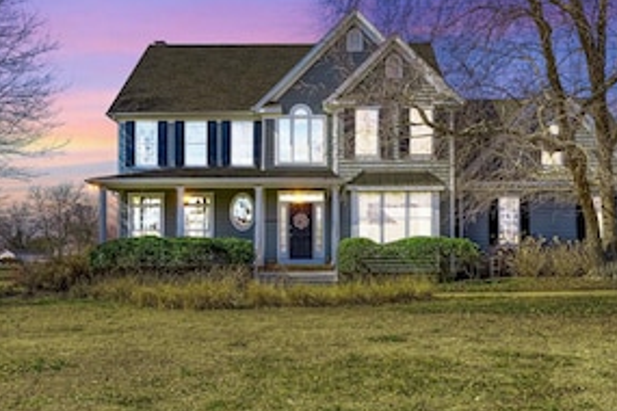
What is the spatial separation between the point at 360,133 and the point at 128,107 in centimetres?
778

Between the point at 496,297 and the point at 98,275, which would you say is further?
the point at 98,275

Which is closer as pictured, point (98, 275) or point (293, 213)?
point (98, 275)

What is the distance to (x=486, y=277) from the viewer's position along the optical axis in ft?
66.4

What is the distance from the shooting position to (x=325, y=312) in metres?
13.6

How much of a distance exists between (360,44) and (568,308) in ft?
42.2

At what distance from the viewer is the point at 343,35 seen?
927 inches

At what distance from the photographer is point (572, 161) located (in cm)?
1682

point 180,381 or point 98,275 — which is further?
point 98,275

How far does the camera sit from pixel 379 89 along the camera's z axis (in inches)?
775

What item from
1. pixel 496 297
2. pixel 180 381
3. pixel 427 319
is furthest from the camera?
pixel 496 297

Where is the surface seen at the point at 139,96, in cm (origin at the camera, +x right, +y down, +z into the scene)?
(-561, -362, 2487)

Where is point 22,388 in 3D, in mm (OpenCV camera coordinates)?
(-2672, 1717, 6913)

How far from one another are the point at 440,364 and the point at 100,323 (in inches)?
256

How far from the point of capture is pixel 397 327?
37.1 ft

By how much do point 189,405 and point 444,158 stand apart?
17.5 meters

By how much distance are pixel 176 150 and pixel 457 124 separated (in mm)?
9006

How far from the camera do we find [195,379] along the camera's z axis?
7.23 metres

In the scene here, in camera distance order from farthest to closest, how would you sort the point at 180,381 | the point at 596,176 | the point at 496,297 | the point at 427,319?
the point at 596,176, the point at 496,297, the point at 427,319, the point at 180,381

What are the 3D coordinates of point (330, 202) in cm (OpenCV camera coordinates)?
(69, -9, 2299)

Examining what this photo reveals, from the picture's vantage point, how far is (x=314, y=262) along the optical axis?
22.7m

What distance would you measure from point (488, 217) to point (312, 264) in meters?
5.67

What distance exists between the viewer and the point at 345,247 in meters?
20.0
